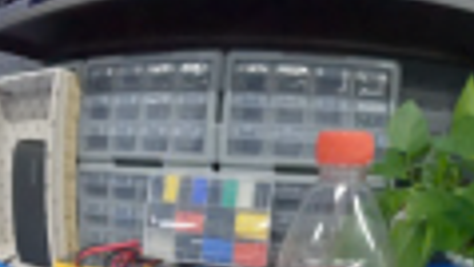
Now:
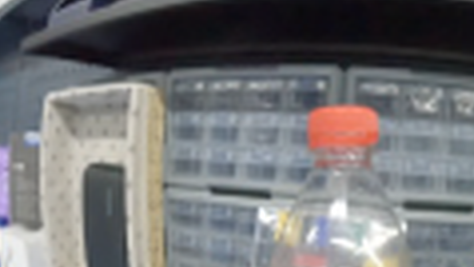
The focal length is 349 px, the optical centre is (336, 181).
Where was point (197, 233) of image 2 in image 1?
[104, 202]
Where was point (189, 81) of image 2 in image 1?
[101, 68]
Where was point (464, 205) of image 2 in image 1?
hidden
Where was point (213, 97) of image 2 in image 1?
[119, 81]
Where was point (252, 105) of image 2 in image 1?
[150, 86]
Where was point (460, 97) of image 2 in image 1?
[324, 73]
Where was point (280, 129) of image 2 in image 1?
[172, 106]
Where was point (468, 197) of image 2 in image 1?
hidden
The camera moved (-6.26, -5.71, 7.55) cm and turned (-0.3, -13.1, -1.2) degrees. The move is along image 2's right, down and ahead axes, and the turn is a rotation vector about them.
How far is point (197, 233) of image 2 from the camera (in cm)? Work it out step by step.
In image 1: (104, 202)
Lens distortion: too large to triangulate
Depth ≈ 51.4 cm
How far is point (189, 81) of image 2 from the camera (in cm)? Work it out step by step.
In image 1: (101, 68)
Lens distortion: too large to triangulate
Depth ≈ 49.3 cm
